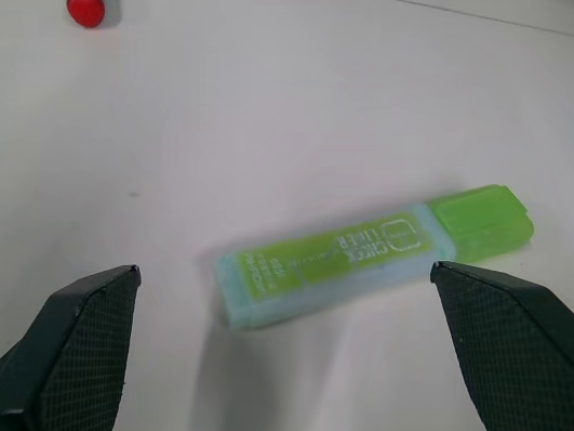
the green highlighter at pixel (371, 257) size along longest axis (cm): 11.7
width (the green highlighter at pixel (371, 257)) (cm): 2.5
